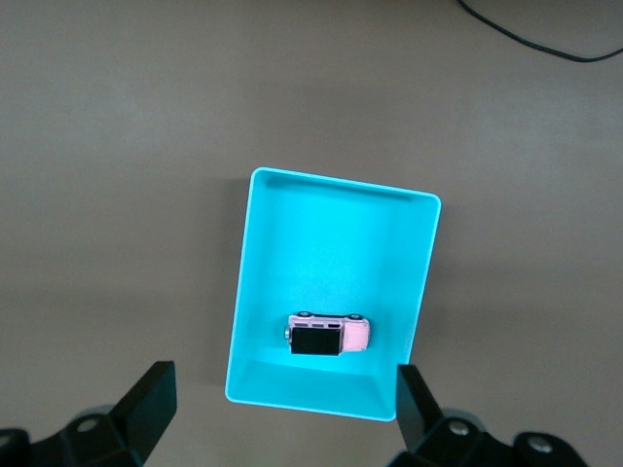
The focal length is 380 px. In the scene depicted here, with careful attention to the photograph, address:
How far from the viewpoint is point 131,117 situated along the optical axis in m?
0.508

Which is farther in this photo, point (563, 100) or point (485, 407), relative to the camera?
point (485, 407)

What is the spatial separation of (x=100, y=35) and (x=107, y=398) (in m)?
0.523

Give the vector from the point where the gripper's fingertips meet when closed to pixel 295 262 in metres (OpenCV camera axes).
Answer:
(-0.016, -0.021, 0.376)

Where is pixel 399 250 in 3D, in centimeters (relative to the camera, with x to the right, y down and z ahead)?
(11.9, 2.2, 52.5)

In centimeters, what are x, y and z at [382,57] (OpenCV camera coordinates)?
(9.1, -23.6, 49.9)

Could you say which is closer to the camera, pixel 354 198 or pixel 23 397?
pixel 354 198

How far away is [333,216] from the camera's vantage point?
1.738 feet

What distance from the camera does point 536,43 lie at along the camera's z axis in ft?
1.630

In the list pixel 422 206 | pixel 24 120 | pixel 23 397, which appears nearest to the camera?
pixel 422 206

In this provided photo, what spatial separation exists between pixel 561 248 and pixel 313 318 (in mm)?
373

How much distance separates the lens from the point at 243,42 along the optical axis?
19.43 inches

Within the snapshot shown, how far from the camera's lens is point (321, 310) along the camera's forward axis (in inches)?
21.80

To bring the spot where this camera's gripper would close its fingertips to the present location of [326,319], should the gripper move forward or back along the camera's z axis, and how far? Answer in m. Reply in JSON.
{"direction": "forward", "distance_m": 0.377}

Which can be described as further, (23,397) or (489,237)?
(23,397)

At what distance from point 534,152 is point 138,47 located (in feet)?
1.823

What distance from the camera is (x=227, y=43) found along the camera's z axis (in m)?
0.494

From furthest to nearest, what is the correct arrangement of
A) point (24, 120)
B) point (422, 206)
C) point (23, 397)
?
point (23, 397), point (24, 120), point (422, 206)

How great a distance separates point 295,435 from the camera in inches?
23.22

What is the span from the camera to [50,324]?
0.555 metres

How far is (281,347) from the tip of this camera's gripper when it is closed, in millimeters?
414

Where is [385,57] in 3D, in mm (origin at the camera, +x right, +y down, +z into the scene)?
(96, -236, 499)

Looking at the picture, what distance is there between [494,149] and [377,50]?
8.29 inches

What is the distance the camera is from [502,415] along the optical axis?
583 millimetres

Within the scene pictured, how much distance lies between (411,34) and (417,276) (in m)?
0.318

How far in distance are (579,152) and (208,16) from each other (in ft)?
1.761

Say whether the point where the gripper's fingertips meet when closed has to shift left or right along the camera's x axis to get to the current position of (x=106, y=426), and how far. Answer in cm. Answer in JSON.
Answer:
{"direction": "left", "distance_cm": 4.9}
